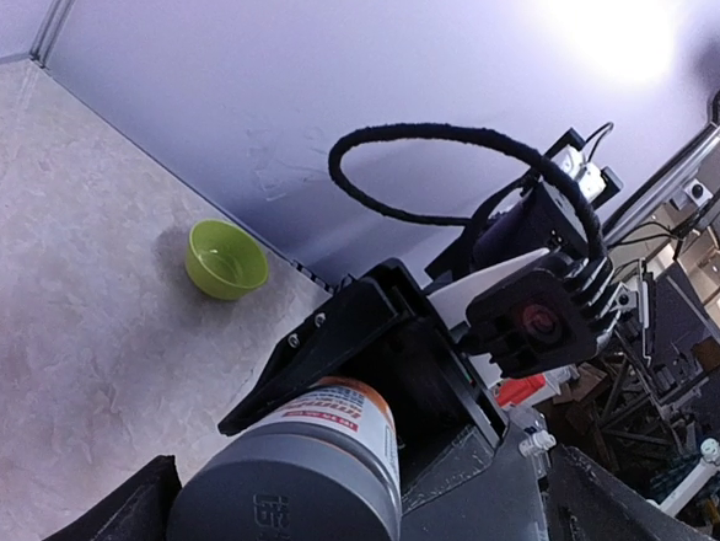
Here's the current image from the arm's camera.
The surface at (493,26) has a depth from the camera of 55.6 centimeters.
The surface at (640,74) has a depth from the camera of 55.8 centimeters.
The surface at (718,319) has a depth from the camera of 342.4 centimeters.
